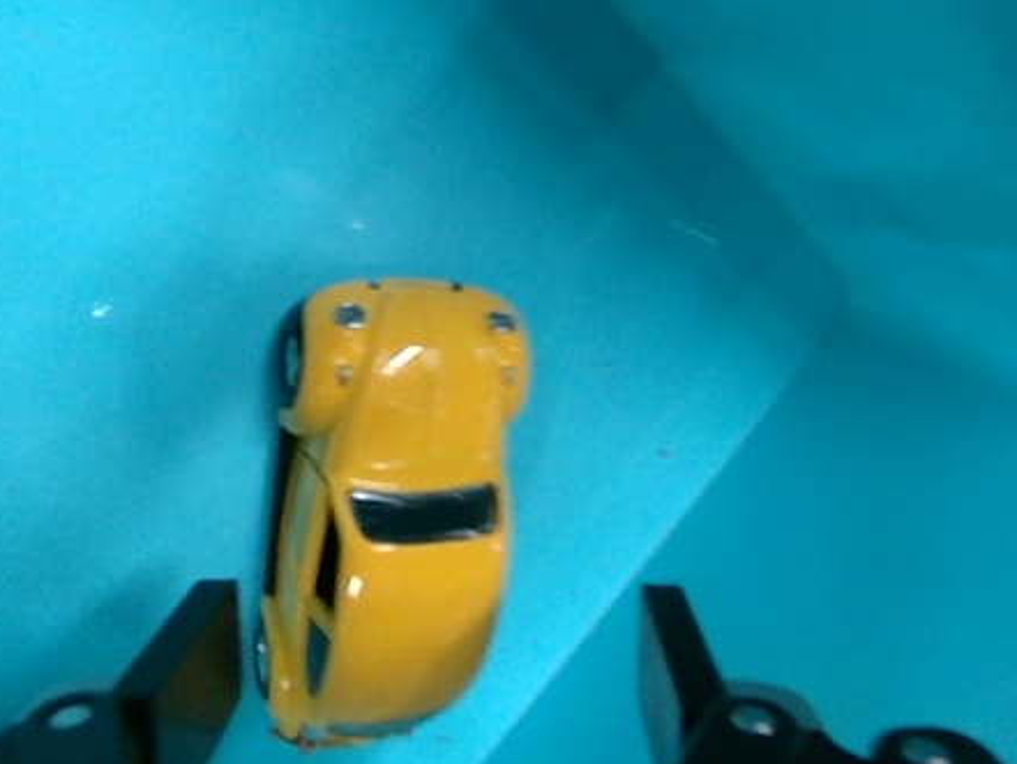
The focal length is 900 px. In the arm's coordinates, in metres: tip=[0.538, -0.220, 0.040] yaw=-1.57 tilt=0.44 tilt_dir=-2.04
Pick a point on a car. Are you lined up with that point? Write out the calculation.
Car: pixel (390, 502)
Spot straight below the gripper: (447, 621)
Error right in the image ~ -0.009 m
Error up in the image ~ 0.028 m
Image right, in the arm's axes = (cos(yaw), sin(yaw)) = (cos(-1.57), sin(-1.57)) = (0.001, -1.000)
Image up, in the arm's axes = (-sin(yaw), cos(yaw)) = (1.000, 0.001)
Move = error right * image right + error up * image up = -0.009 * (0.001, -1.000) + 0.028 * (1.000, 0.001) = (0.028, 0.009) m
Goal = tip + move = (0.538, -0.220) + (0.028, 0.009) = (0.566, -0.211) m
Distance to move = sqrt(0.028**2 + 0.009**2) = 0.029 m
Lined up (within 0.02 m)? 0.029 >= 0.02, so no
